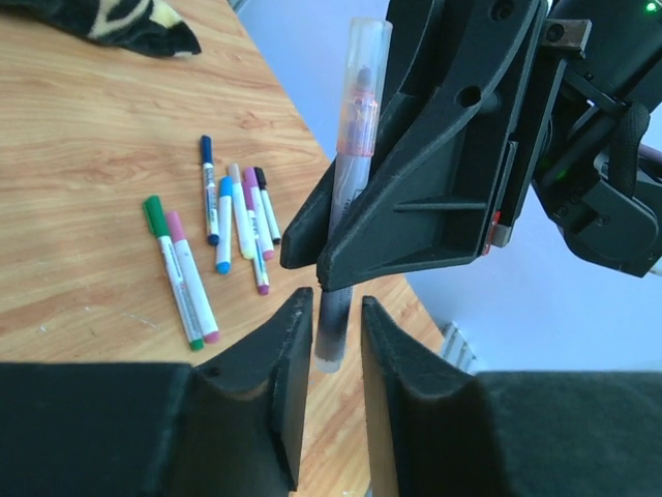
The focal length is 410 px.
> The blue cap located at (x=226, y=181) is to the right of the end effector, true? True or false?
false
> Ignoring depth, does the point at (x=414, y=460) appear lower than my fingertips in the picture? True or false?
True.
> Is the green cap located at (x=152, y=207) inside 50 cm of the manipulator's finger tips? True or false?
true
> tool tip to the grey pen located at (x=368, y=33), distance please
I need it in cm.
The fingertips are 8.8 cm from the grey pen located at (x=368, y=33).
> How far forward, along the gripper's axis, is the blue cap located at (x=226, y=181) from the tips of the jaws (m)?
Something like 0.253 m.
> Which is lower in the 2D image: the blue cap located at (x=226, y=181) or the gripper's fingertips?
The gripper's fingertips are lower in the 2D image.
